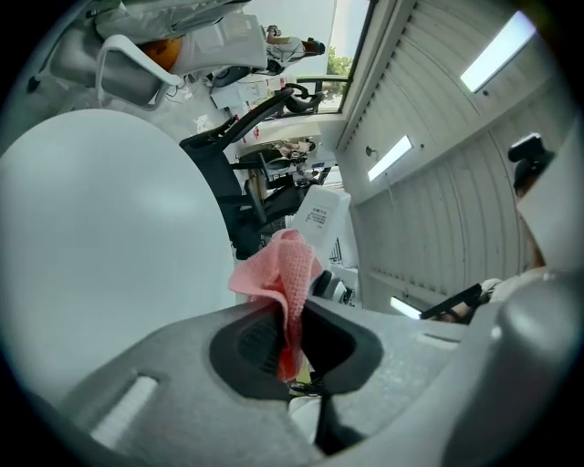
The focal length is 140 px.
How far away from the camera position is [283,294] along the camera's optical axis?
0.092 m

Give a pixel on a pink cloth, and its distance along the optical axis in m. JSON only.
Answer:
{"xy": [286, 271], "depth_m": 0.096}

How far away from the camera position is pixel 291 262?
0.316 ft

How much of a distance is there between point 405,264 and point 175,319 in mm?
3496

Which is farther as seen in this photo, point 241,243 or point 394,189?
point 394,189

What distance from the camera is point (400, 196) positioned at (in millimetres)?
2327

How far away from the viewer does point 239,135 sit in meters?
0.551

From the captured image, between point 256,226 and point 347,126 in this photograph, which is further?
point 347,126

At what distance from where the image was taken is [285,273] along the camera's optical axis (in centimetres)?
9.6

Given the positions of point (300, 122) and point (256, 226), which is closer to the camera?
point (256, 226)

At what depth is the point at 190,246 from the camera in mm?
235

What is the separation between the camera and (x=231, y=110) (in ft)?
6.826

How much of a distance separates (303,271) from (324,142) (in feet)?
15.993

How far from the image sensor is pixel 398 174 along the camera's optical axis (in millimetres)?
2081

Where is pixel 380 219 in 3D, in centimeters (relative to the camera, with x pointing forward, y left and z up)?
(318.8, -226.2, 30.1)

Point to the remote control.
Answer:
(321, 217)

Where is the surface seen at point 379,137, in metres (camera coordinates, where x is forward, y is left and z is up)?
(2.427, -1.947, 2.103)

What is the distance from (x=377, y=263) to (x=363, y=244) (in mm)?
807

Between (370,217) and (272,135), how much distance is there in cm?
343.3
